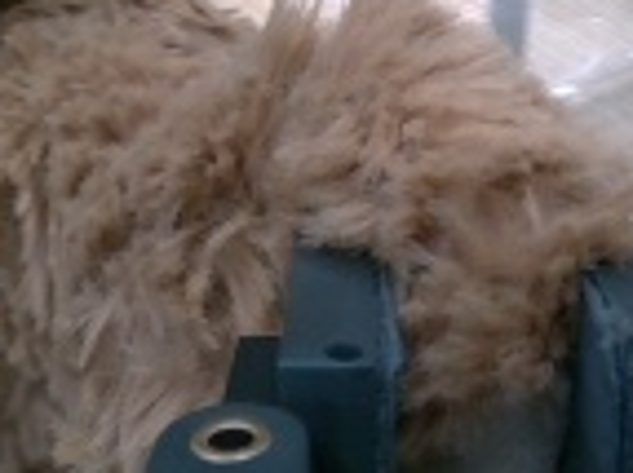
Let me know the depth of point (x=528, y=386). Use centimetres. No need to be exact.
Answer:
9 cm
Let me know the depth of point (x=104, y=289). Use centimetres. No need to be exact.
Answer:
12 cm
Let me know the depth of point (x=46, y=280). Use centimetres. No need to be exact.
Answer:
13 cm
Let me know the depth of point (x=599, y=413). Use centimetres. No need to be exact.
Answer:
8 cm
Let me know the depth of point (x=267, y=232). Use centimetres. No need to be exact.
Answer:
11 cm
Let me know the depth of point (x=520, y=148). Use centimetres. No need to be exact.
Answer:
10 cm
